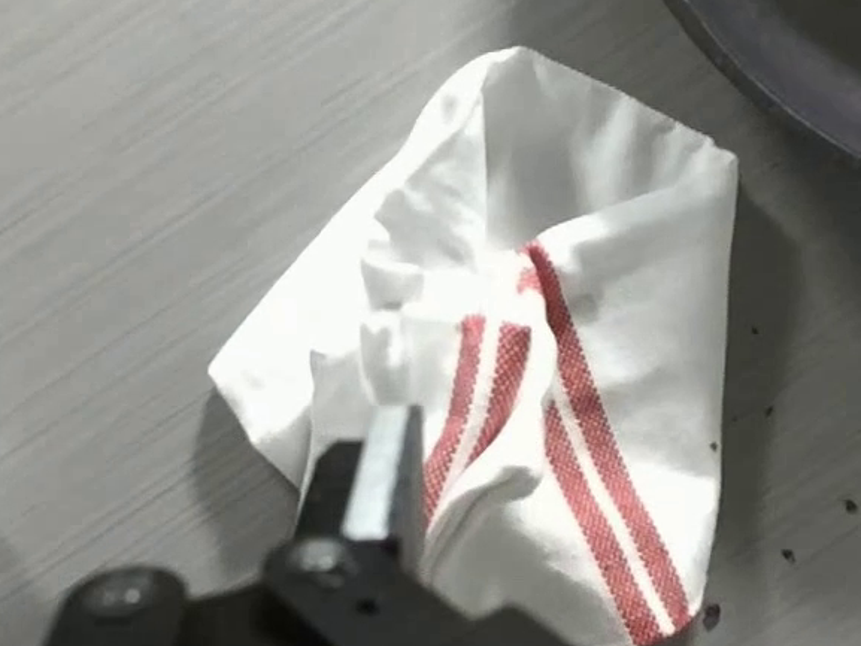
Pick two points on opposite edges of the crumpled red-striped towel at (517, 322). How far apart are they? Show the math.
Actual size ≈ 15.4 cm
Opposite edges: (354, 196), (721, 480)
Size in the image = √((721 - 354)² + (480 - 196)²) = 464 px
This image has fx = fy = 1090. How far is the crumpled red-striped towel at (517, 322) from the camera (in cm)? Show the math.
Distance = focal length · actual size / size in the image = 1090 · 15.4 / 464 = 36.2 cm
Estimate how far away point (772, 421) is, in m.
0.385
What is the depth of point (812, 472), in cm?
38.7
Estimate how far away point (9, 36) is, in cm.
37.4
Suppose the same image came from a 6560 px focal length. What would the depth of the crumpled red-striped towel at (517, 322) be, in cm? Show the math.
Distance = focal length · actual size / size in the image = 6560 · 15.4 / 464 = 217.7 cm
